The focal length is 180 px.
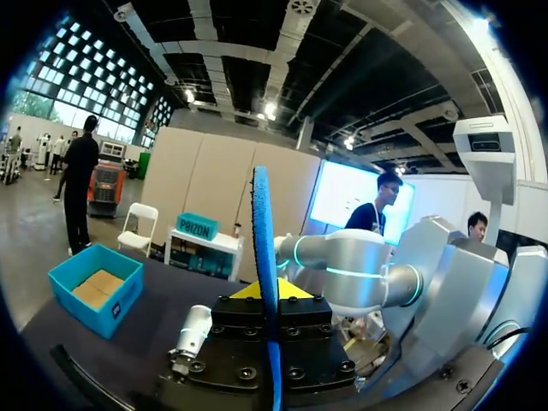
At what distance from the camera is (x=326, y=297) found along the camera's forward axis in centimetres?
32.7

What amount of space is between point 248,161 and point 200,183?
0.676 meters

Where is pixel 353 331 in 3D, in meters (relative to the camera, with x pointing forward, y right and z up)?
(1.670, 0.977, -1.480)

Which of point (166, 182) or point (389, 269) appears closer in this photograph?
point (389, 269)

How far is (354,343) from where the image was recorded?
1.500m

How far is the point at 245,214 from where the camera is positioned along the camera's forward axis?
7.173ft

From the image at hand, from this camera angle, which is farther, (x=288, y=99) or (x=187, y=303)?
(x=288, y=99)

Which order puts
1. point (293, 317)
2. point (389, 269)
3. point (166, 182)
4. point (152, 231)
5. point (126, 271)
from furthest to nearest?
point (166, 182), point (152, 231), point (126, 271), point (389, 269), point (293, 317)

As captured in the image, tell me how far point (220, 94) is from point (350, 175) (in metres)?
5.931

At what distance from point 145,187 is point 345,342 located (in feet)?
10.641

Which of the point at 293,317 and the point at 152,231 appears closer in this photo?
the point at 293,317

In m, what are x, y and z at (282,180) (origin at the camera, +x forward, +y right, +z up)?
(2.138, 0.113, 0.351)

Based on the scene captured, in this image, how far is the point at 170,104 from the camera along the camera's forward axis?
608.9cm

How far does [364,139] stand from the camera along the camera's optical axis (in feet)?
18.206

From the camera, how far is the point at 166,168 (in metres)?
2.124

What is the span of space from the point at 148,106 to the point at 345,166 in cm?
791.8

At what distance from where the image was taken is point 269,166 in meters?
2.131

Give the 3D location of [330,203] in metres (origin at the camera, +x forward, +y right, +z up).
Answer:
(1.859, 0.620, 0.068)

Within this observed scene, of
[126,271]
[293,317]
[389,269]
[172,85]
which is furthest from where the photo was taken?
[172,85]

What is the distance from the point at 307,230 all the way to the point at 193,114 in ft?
22.863

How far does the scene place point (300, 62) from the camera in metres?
3.218

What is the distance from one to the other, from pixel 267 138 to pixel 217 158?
4.838 meters

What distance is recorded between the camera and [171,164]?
212.9 cm
